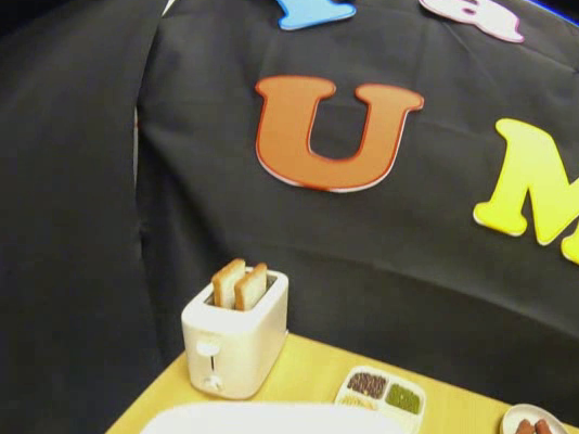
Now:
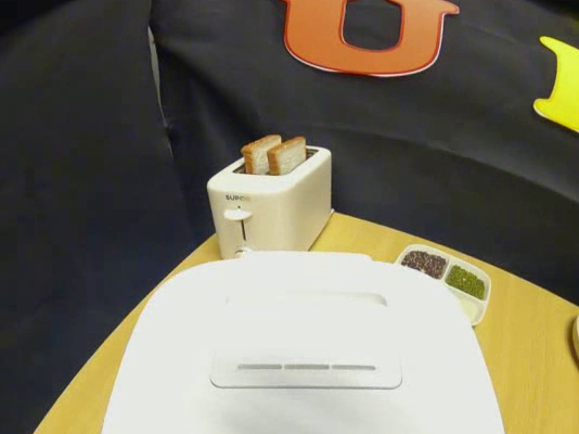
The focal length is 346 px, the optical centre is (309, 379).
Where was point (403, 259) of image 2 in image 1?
[349, 383]
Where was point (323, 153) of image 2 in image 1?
[282, 280]
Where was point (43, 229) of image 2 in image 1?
[24, 325]
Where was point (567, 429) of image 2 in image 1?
out of view
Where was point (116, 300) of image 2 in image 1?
[84, 399]
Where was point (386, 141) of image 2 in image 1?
[337, 265]
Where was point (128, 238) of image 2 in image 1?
[99, 341]
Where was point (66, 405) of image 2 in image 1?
out of view
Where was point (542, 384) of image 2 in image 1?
out of view
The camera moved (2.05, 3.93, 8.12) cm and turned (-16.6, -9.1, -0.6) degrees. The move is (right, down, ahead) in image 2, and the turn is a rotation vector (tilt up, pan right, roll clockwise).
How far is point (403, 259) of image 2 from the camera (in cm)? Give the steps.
Match in image 1: (349, 383)
Lens distortion: too large to triangulate
Depth by eye ≈ 50.8 cm
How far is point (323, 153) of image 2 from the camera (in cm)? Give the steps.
Match in image 1: (282, 280)
Lens distortion: too large to triangulate
Depth by eye ≈ 41.4 cm
